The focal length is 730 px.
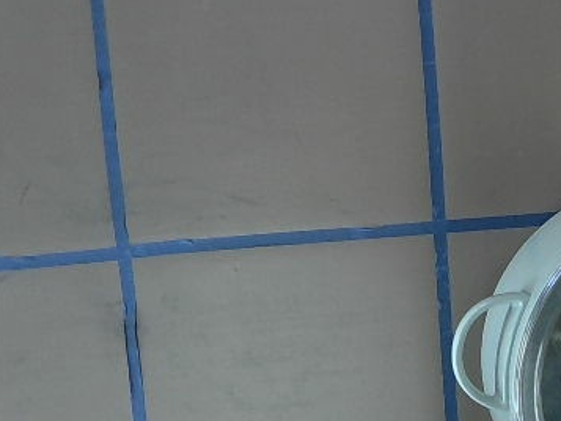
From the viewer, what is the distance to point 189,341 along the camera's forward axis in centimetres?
56.5

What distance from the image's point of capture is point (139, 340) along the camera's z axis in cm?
57.1

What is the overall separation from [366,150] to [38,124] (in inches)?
9.69

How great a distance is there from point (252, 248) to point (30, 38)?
0.737 ft

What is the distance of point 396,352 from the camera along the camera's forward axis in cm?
54.5

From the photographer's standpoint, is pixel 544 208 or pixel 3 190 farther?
pixel 3 190

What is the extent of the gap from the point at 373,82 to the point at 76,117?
223mm

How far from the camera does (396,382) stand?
545mm

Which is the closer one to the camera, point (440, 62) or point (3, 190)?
point (440, 62)

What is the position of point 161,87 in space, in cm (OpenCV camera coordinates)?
(-8.7, -9.1, 56.5)

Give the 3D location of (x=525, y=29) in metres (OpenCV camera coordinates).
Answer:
(0.180, -0.134, 0.530)

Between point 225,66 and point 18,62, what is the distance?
15.4 cm

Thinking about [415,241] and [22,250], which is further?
[22,250]

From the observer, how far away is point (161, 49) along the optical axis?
56.5cm

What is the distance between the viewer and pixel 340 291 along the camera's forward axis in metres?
0.550

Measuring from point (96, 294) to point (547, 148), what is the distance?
359mm

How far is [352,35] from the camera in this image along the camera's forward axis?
546mm

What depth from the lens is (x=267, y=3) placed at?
1.818 feet

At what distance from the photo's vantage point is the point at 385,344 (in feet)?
1.791

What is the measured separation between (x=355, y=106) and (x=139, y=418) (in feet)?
0.959

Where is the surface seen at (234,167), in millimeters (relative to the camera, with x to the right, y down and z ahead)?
(-33, -32, 559)
